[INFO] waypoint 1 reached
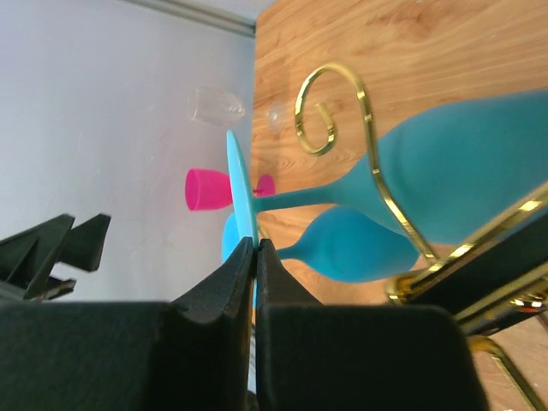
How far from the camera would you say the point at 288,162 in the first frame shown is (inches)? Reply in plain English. The depth is 25.8 inches.
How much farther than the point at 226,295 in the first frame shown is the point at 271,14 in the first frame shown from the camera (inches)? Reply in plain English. 24.2 inches, approximately.
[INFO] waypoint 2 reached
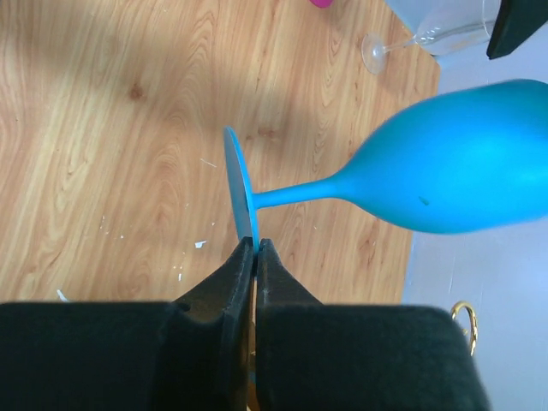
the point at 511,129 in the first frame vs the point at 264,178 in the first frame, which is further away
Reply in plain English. The point at 264,178 in the first frame is more distant.
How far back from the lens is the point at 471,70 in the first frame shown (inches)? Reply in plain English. Close to 14.2 inches.
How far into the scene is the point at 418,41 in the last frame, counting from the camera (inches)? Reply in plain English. The depth is 19.8 inches.
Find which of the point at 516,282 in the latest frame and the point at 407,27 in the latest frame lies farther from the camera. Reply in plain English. The point at 407,27 in the latest frame, I'd say.
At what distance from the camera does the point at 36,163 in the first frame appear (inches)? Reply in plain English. Estimated at 24.0 inches.
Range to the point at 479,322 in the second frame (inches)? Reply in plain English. Roughly 22.7 inches.
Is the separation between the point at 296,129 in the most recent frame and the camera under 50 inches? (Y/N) Y
